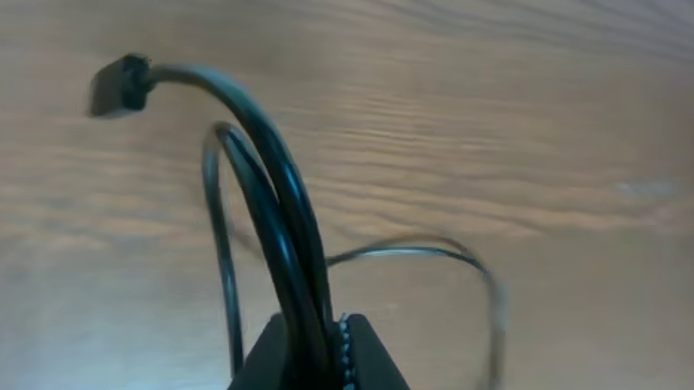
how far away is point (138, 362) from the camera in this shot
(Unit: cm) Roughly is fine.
About 33 centimeters.
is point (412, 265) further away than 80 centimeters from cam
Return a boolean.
False
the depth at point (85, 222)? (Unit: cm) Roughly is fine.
About 33 centimeters.
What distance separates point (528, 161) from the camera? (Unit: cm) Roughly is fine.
About 47 centimeters.
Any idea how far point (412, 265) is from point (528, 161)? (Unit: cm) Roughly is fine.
About 16 centimeters.
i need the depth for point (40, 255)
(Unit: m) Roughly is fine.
About 0.32 meters.
